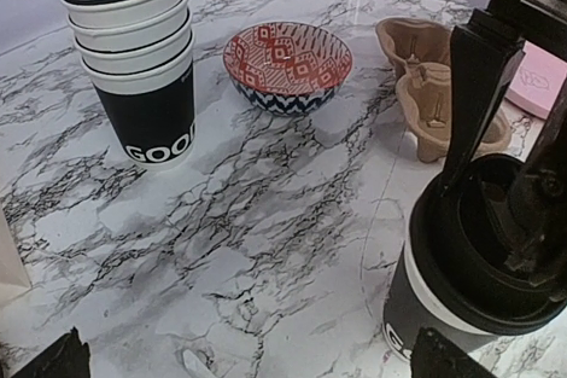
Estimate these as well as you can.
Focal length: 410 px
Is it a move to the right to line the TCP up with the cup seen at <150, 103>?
nope
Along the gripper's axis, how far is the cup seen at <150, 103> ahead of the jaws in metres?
approximately 0.207 m
